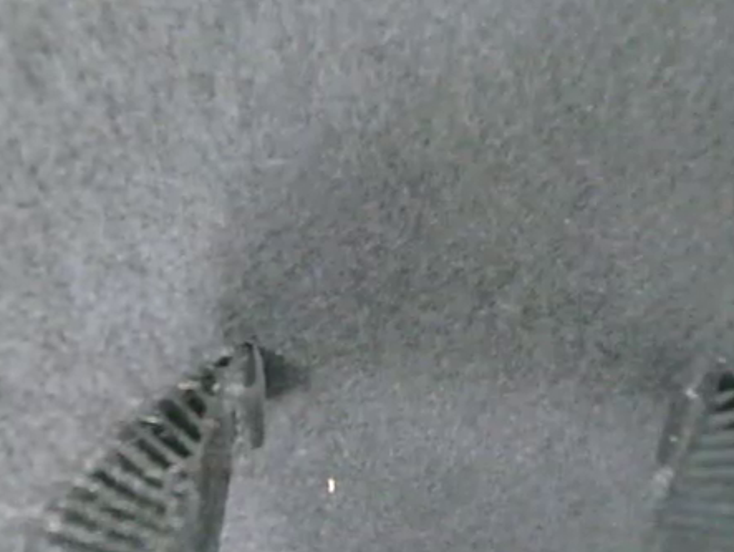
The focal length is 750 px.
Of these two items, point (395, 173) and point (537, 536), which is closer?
point (395, 173)

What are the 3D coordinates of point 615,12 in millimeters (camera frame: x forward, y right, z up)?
(102, 33, 35)

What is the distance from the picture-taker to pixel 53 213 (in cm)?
10.7

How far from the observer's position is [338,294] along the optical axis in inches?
4.56

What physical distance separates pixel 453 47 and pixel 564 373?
5.6 centimetres

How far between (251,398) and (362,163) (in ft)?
0.125

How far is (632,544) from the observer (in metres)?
0.140

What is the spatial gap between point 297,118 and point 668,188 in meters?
0.055

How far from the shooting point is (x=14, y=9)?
0.313ft

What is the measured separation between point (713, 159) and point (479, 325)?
0.041 meters

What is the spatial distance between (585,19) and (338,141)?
3.7 centimetres

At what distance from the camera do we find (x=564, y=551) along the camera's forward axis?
140mm

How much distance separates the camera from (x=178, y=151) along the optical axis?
105 millimetres

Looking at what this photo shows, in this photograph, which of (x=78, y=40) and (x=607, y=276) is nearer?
(x=78, y=40)

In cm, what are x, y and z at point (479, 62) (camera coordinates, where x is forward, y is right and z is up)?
(10.3, 1.5, 2.9)

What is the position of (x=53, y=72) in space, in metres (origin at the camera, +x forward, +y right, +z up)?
(0.099, -0.042, 0.027)

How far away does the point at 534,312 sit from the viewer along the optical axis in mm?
120

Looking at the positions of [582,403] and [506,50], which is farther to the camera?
[582,403]

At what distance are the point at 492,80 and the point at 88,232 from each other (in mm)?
62

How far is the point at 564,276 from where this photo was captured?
11.7 cm

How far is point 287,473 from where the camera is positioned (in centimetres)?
12.8
